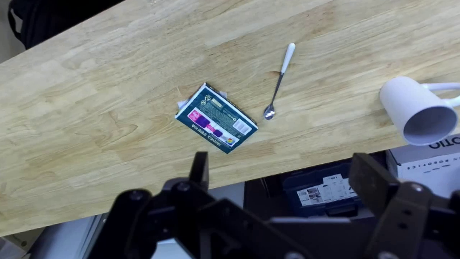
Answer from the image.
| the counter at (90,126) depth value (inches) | 26 |
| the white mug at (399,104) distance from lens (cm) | 48 |
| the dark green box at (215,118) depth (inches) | 23 |
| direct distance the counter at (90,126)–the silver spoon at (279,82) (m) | 0.48 |
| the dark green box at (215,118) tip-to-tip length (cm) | 16 |
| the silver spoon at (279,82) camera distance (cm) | 55 |
